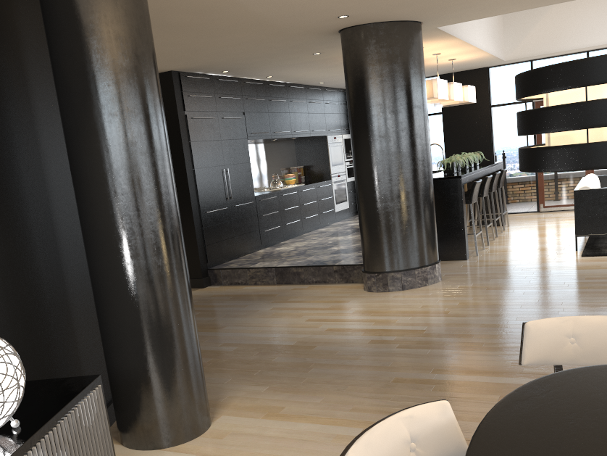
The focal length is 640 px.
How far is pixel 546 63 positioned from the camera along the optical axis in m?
11.7

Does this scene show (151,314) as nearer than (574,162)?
No

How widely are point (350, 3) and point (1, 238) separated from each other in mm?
3662

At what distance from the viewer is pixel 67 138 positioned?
344 cm

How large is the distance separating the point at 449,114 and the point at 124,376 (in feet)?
33.2

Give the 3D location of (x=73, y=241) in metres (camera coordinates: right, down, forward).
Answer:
(-1.38, 0.08, 3.83)

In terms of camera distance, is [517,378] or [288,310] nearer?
[517,378]

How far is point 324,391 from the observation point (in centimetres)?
415

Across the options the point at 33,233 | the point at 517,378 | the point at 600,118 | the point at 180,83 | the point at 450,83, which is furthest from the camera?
the point at 450,83

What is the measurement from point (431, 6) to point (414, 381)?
12.0ft

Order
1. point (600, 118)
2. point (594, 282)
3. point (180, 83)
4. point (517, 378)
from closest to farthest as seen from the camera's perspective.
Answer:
point (600, 118) → point (517, 378) → point (594, 282) → point (180, 83)

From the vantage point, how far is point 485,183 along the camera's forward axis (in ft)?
29.4

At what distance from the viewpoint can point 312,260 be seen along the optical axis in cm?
811

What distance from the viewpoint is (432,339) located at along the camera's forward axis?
4990mm

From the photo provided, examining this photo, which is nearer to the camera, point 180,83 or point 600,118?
point 600,118

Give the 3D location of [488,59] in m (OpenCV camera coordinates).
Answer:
(3.05, -2.77, 10.80)

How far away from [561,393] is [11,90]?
9.72ft

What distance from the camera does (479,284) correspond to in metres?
6.70

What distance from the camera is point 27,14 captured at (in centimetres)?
364

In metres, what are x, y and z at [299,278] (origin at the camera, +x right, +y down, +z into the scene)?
(-0.05, 0.62, 7.83)

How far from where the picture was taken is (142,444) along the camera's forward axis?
3.54m

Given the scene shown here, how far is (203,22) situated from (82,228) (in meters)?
2.75

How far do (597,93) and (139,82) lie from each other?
8.02 feet
